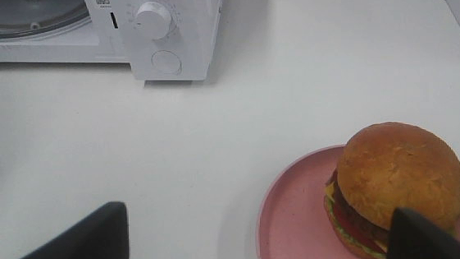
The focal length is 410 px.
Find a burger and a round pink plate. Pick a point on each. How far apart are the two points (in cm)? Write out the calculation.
Burger: pixel (398, 178), depth: about 29.5 cm
Round pink plate: pixel (295, 253), depth: about 34.9 cm
Difference in the image plane: about 9.9 cm
Depth difference = 34.9 - 29.5 = 5.4 cm
Distance = sqrt(difference in the image plane^2 + depth difference^2) = sqrt(9.9^2 + 5.4^2) = 11.3 cm
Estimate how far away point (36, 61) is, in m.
0.533
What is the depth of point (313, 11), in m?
0.626
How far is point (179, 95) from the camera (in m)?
0.511
